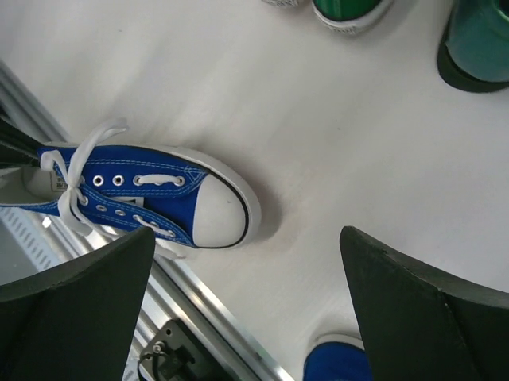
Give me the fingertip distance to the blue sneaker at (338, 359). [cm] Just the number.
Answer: 16.9
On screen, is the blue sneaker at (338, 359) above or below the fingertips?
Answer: below
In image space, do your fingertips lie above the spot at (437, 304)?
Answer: yes
